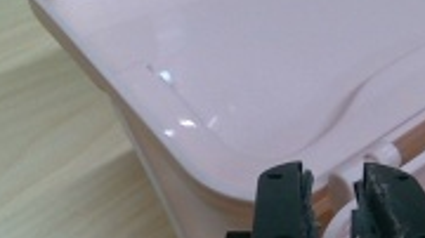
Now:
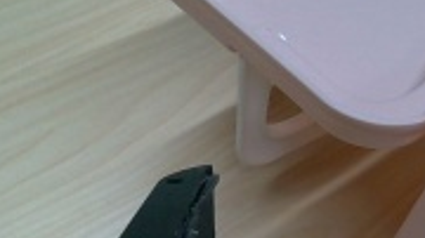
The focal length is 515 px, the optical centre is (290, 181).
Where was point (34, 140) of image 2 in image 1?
out of view
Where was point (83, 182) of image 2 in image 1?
out of view
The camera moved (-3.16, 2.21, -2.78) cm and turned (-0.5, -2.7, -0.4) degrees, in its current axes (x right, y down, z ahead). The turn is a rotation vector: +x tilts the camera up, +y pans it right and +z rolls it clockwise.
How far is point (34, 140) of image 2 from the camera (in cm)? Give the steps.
Match in image 1: out of view, so can't triangulate
Depth by eye ≈ 28.1 cm
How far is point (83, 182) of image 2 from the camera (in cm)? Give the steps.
Match in image 1: out of view, so can't triangulate
Depth by eye ≈ 27.1 cm
